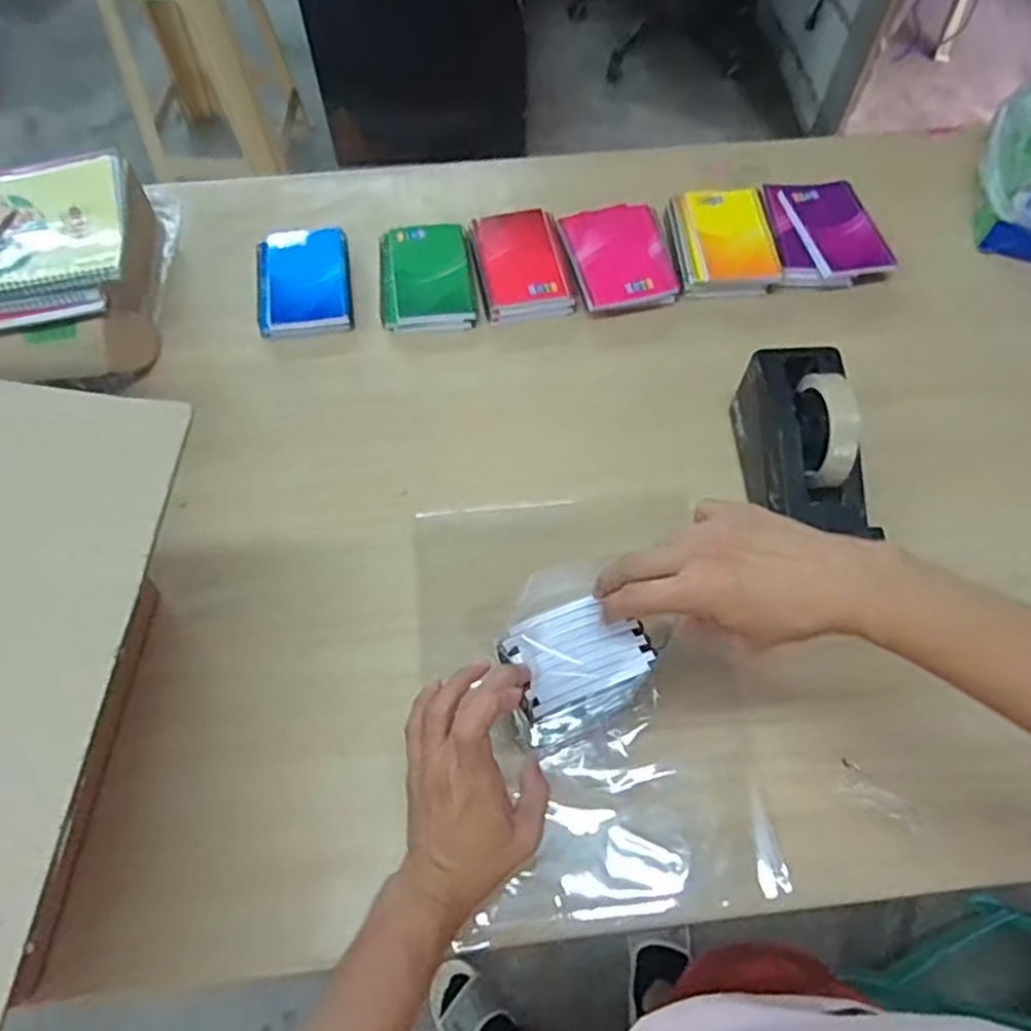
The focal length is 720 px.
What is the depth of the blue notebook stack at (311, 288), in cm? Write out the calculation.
Opposite edges: (305, 230), (305, 334)
True size ≈ 11.0 cm
Size in the image = 334 - 230 = 104 px
Depth = focal length × true size / size in the image = 720 × 11.0 / 104 = 76.2 cm
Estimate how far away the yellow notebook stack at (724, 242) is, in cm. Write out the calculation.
Opposite edges: (671, 241), (775, 242)
True size ≈ 11.4 cm
Size in the image = √((775 - 671)² + (242 - 241)²) = 104 px
Depth = focal length × true size / size in the image = 720 × 11.4 / 104 = 78.9 cm
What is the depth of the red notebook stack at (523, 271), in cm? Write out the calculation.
Opposite edges: (512, 212), (534, 318)
True size ≈ 11.7 cm
Size in the image = √((534 - 512)² + (318 - 212)²) = 108 px
Depth = focal length × true size / size in the image = 720 × 11.7 / 108 = 78.0 cm
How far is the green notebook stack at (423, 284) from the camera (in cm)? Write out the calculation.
Opposite edges: (429, 224), (429, 329)
True size ≈ 11.2 cm
Size in the image = 329 - 224 = 105 px
Depth = focal length × true size / size in the image = 720 × 11.2 / 105 = 76.8 cm
